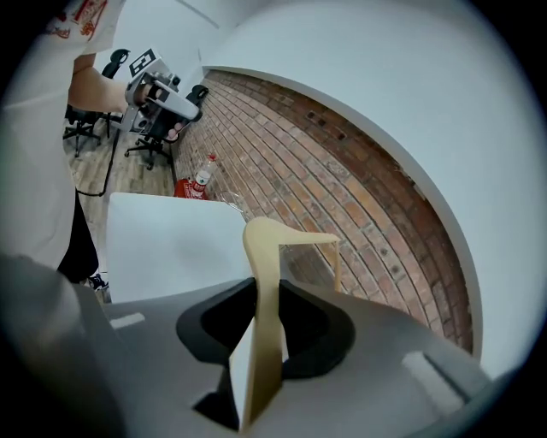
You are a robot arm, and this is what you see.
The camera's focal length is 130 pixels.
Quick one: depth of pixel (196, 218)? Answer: About 0.489m.
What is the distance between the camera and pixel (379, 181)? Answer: About 0.379m.
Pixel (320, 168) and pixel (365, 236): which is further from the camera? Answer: Pixel (320, 168).
